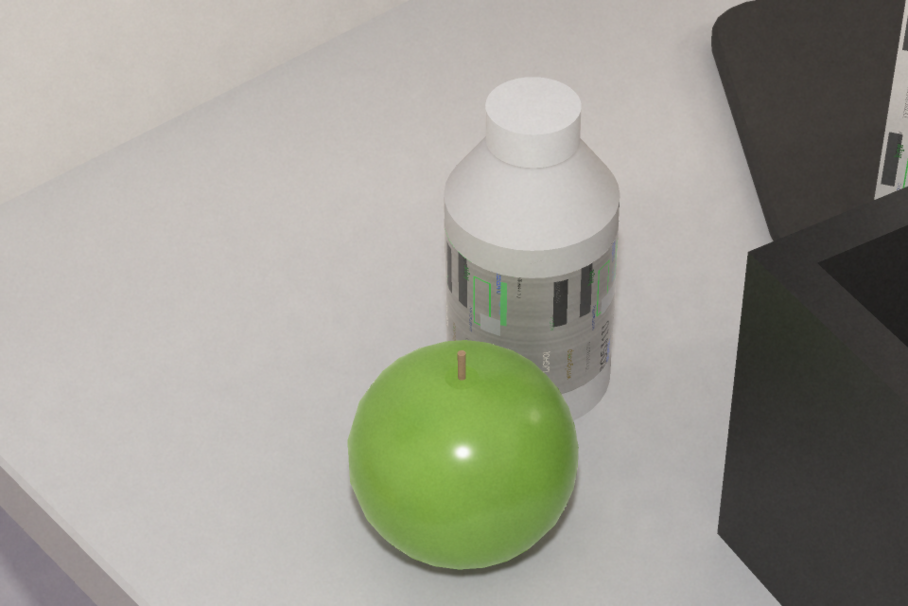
Q: How much deeper does the surface at (301, 98) sit in the image than the surface at (850, 540)?
A: ~25.1 centimetres
Q: What is the depth separation between the surface at (878, 238) and the surface at (854, 153), the farther of the two?
A: ~20.5 centimetres
Q: the camera and the bottle at (535, 240) more than 30 centimetres apart?
A: yes
Q: How far off is the surface at (578, 321) from whoever took this picture?
A: ~68.4 centimetres
Q: Let me know whether the surface at (625, 403) is farther from the camera than 100 centimetres.
A: no
Q: In this photo, does the surface at (754, 547) lie less than 32 centimetres from the point the shot was taken from?
A: no
Q: Roughly how far is the bottle at (535, 240) from the surface at (754, 547) in the actual scene?
A: ~11.8 centimetres
